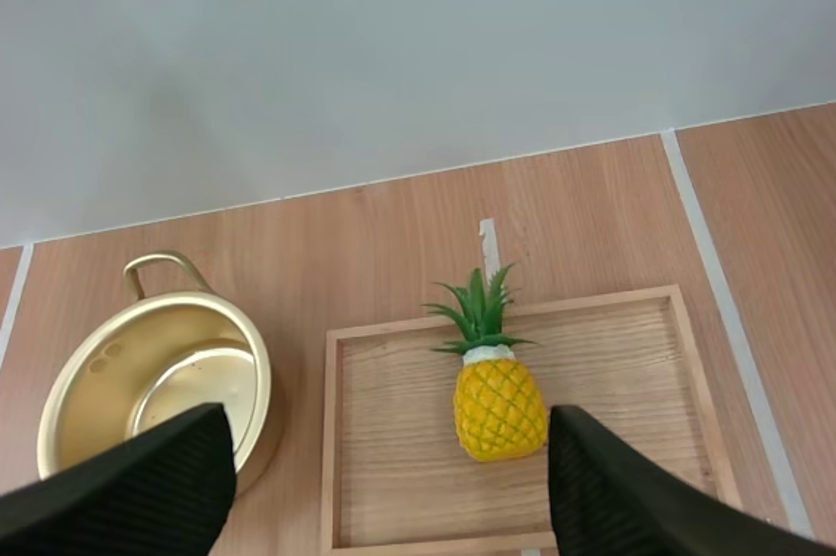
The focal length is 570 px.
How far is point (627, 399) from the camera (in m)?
0.387
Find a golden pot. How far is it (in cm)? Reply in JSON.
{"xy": [177, 352], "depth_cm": 45.4}
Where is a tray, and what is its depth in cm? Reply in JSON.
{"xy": [406, 494], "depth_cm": 38.5}
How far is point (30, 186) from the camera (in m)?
0.477
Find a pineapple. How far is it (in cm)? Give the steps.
Pixel: (501, 421)
Endpoints: (468, 288), (510, 458)
Size in the image = √((510 − 468)² + (458 − 288)²) = 175 px
Actual size ≈ 11.1 cm
Distance = focal length × actual size ÷ size in the image = 570 × 11.1 ÷ 175 = 36.2 cm
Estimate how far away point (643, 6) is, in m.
0.362
